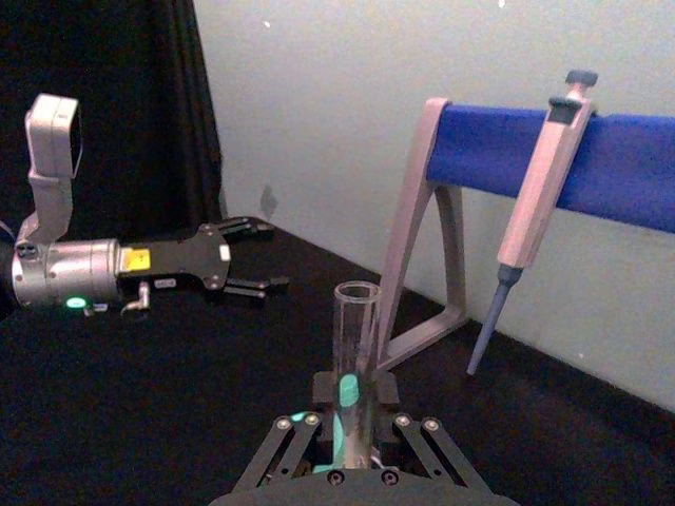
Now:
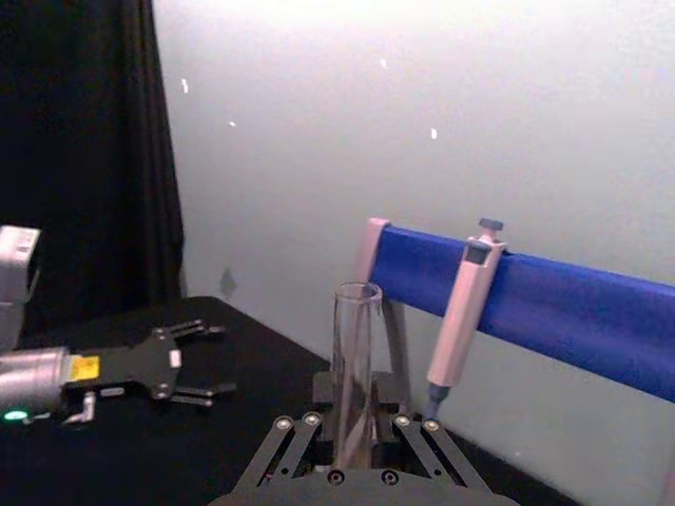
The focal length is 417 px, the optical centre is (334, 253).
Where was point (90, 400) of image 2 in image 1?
[144, 289]
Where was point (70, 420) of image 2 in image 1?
[127, 307]
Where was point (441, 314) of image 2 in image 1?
[512, 193]
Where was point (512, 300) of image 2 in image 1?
[600, 170]
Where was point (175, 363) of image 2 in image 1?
[225, 257]
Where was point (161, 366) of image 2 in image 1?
[212, 259]
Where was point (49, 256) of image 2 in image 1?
[92, 178]
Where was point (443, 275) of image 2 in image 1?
[515, 151]
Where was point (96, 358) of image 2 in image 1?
[146, 251]
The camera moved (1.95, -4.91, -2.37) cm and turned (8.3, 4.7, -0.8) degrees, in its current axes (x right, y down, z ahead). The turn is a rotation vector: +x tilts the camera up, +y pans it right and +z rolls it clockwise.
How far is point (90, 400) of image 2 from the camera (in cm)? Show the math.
Same point in image 1: (144, 289)
Lens distortion: small
Without the rotation = (144, 289) rotated by (-8.3, -4.7, 0.8) degrees = (95, 351)
Disparity in y = 351 − 400 = -49 px
Pixels from centre = 351 − 253 = 98 px
Depth = (focal length × move down − pixels from centre × move ahead) ÷ disparity = (417 × (-4.91) − 98 × (-2.37)) ÷ (-49) = (-2047.47 − (-232.26)) ÷ (-49) = -1815.21 ÷ (-49) = 37.0 cm
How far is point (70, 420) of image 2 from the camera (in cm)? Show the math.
Same point in image 1: (127, 307)
Lens distortion: small
Without the rotation = (127, 307) rotated by (-8.3, -4.7, 0.8) degrees = (74, 371)
Disparity in y = 371 − 420 = -49 px
Pixels from centre = 371 − 253 = 118 px
Depth = (focal length × move down − pixels from centre × move ahead) ÷ disparity = (417 × (-4.91) − 118 × (-2.37)) ÷ (-49) = (-2047.47 − (-279.66)) ÷ (-49) = -1767.81 ÷ (-49) = 36.1 cm
